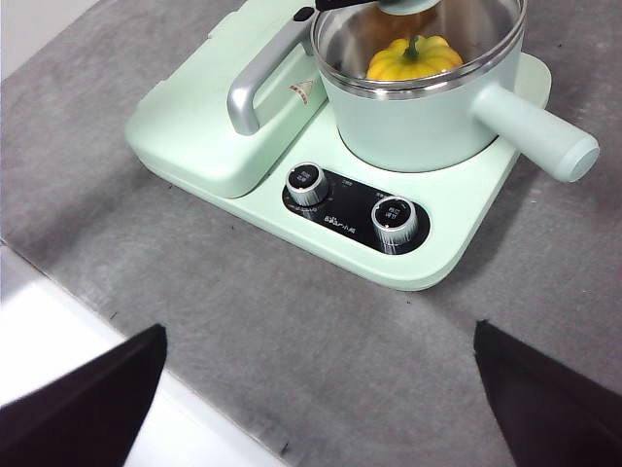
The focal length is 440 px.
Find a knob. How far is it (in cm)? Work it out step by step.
Pixel: (307, 184)
Opposite edges: (289, 193), (325, 175)
Apparent span = √((325 - 289)² + (193 - 175)²) = 40 px
Real span ≈ 3.3 cm
Depth = focal length · real span / apparent span = 440 · 3.3 / 40 = 36.3 cm
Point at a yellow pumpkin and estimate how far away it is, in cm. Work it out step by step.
Pixel: (420, 57)
Opposite edges: (369, 64), (455, 51)
Apparent span = √((455 - 369)² + (64 - 51)²) = 87 px
Real span ≈ 6.9 cm
Depth = focal length · real span / apparent span = 440 · 6.9 / 87 = 34.9 cm
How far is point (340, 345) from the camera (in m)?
0.358
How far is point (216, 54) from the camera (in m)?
0.475
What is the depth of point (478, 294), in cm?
35.2
